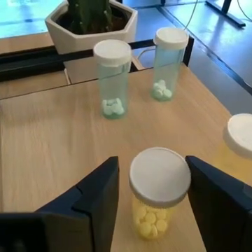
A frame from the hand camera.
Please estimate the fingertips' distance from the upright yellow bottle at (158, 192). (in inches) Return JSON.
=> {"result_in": 0.9}
